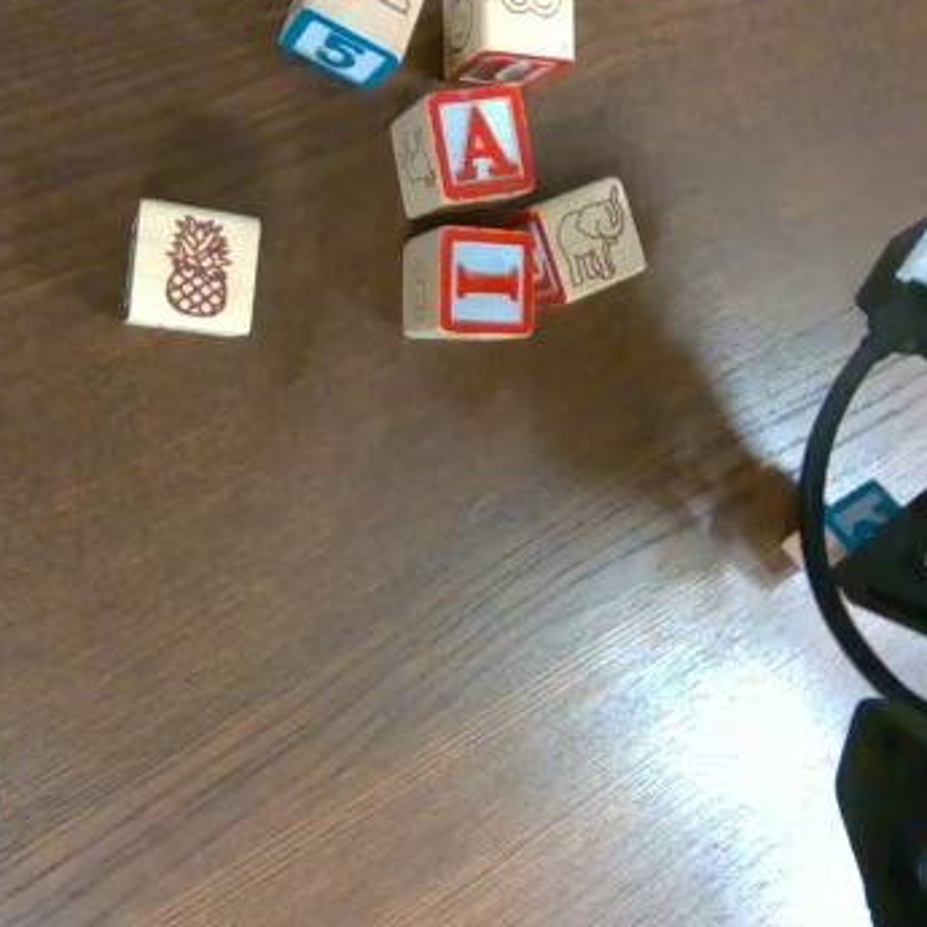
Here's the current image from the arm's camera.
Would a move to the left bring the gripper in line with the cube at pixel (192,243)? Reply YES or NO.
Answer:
YES
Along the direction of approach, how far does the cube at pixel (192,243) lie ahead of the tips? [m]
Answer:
0.151 m
